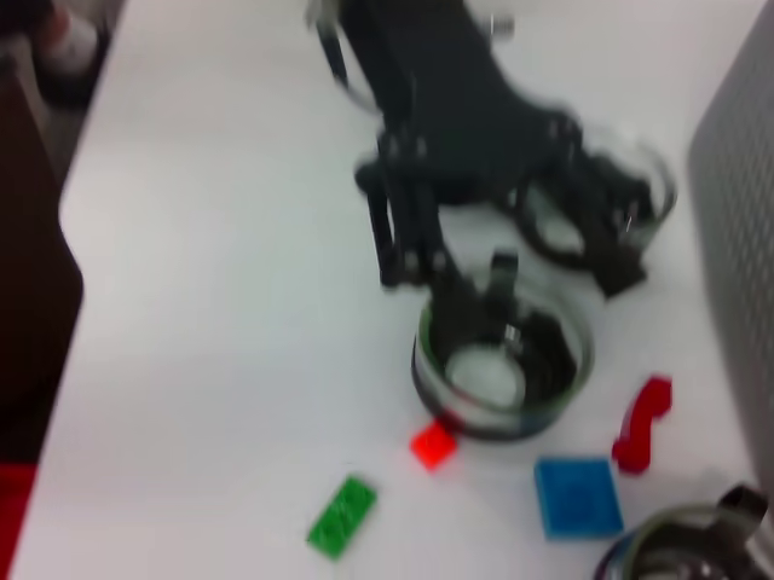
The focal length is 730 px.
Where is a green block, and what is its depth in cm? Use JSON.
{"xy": [334, 528], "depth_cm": 30.5}
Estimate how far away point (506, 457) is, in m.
0.334
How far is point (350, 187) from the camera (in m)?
0.419
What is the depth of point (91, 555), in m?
0.299
